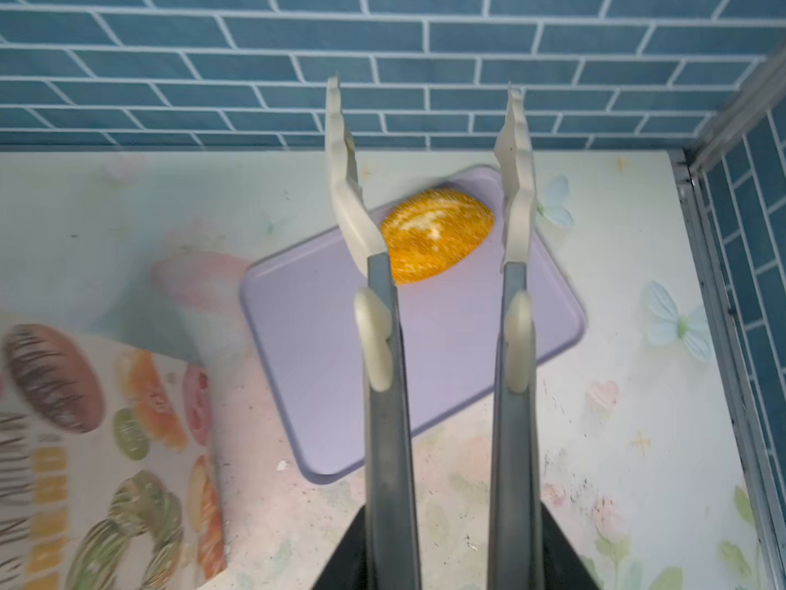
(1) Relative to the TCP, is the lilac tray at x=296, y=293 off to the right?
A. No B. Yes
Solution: A
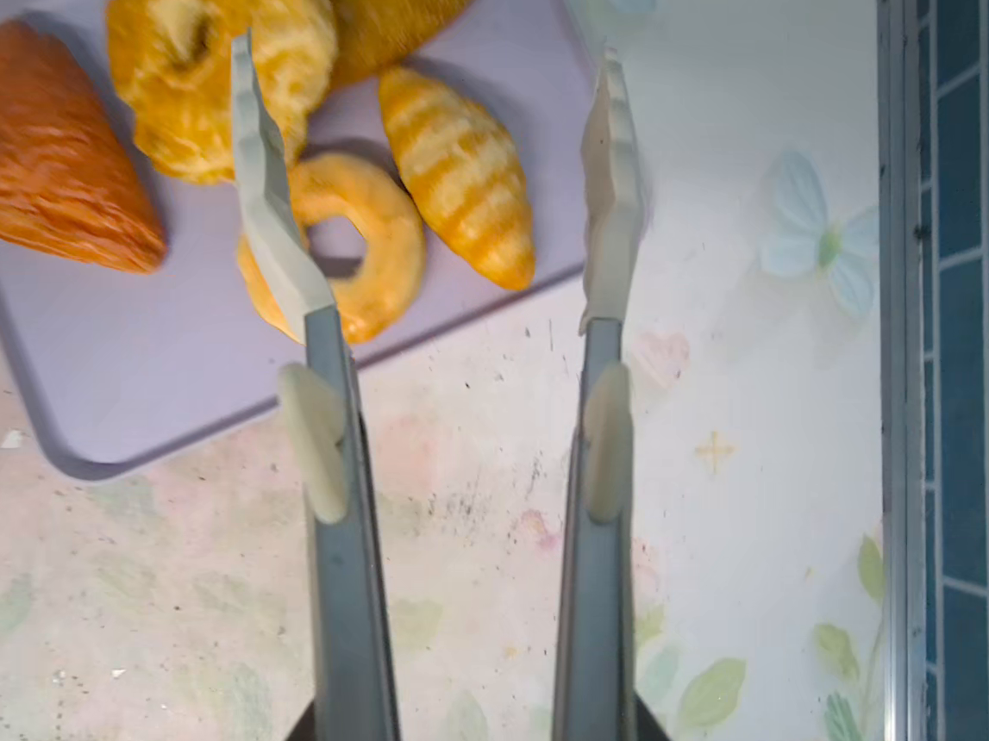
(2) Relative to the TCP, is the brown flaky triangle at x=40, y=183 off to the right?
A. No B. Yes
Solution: A
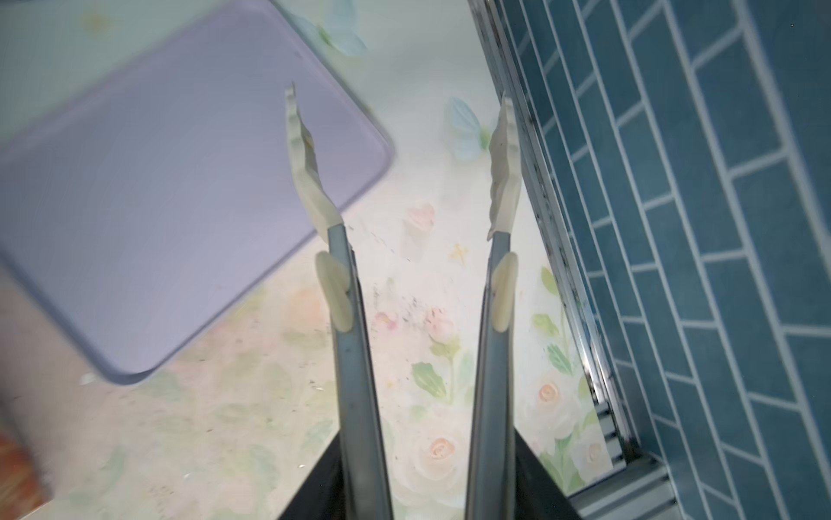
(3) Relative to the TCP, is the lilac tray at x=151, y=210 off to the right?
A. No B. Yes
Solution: A
